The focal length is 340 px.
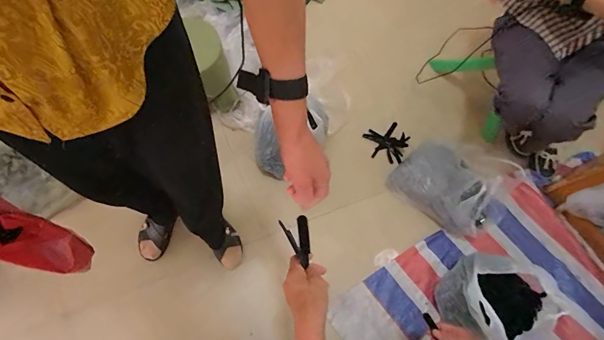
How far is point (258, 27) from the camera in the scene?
33.4 centimetres

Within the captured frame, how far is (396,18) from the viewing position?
182.7cm

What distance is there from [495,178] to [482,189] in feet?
0.216

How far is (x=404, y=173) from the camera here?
1118 mm

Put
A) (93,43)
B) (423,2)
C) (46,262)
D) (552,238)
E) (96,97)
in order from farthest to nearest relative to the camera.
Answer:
(423,2) → (552,238) → (46,262) → (96,97) → (93,43)

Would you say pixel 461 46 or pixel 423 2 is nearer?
pixel 461 46

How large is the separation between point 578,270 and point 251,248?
1.004m

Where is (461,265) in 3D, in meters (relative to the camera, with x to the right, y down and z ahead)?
(0.456, 0.279, 1.018)

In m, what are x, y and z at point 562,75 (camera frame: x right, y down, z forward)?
(0.689, -0.249, 0.976)

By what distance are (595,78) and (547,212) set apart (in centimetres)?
42.9

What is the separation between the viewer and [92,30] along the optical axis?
0.309 metres

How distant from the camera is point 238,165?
1.131 metres

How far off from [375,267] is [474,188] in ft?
1.246

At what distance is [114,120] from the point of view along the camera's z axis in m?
0.407

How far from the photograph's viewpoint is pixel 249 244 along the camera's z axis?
1015mm

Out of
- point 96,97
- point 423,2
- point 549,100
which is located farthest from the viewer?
point 423,2

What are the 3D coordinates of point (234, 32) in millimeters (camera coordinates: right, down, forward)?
(-264, -527, 1331)

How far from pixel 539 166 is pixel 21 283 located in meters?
1.669

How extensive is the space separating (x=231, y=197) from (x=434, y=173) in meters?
0.618

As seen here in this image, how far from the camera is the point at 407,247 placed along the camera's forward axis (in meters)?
1.088

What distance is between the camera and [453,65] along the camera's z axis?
139.4cm

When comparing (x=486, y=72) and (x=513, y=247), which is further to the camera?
(x=486, y=72)

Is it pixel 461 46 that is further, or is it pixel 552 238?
pixel 461 46
